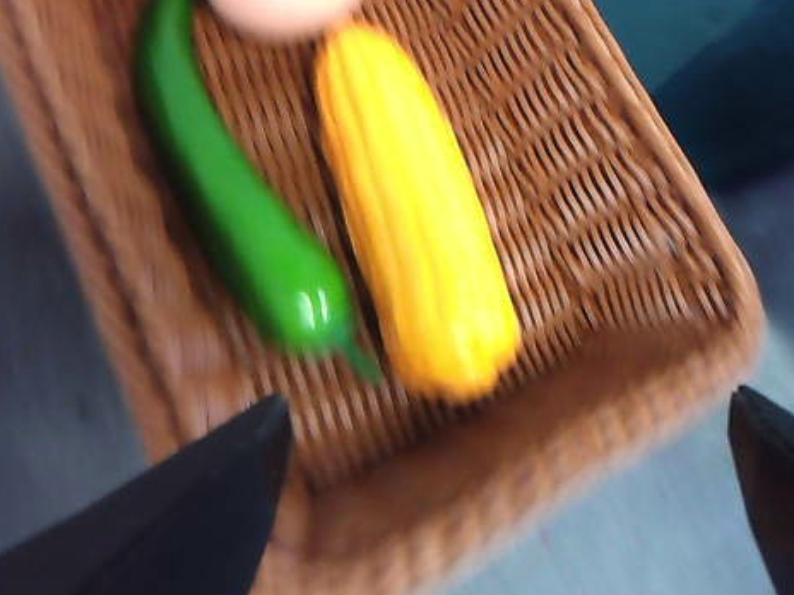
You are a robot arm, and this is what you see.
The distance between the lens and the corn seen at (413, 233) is 24.6 centimeters.
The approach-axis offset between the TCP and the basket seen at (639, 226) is 16.7 centimeters.
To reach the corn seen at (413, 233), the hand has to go left.
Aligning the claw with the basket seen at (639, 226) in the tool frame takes 4.6 centimeters to the right and 3.1 centimeters down.
